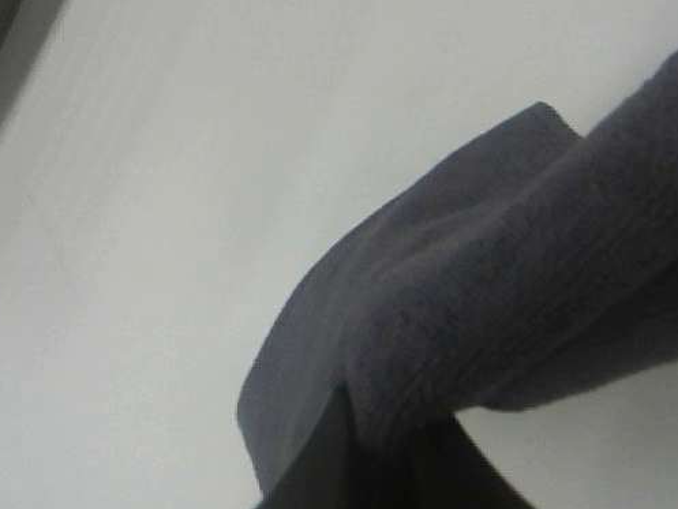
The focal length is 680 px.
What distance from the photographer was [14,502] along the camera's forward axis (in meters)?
0.398

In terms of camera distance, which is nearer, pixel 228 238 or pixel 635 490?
pixel 635 490

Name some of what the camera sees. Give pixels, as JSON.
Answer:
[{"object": "towel", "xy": [520, 298]}]

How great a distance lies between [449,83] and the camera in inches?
13.29

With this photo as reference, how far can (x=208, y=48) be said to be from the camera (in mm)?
393

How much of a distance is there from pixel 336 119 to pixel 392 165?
4.1cm

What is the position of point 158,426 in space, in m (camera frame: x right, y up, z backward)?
(-0.096, -0.092, -0.371)

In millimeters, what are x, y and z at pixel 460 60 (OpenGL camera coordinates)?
(60, 96, -337)

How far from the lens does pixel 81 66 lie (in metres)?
0.425

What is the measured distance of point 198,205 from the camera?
1.252ft

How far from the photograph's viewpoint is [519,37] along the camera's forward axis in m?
0.328

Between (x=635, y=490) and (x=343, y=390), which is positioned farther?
(x=635, y=490)

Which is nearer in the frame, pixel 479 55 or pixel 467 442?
pixel 467 442

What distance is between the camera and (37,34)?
1.446 feet

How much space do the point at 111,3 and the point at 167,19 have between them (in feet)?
0.143

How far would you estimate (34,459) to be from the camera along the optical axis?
0.398 m

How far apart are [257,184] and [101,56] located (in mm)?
136

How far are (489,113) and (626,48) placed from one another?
6.7cm
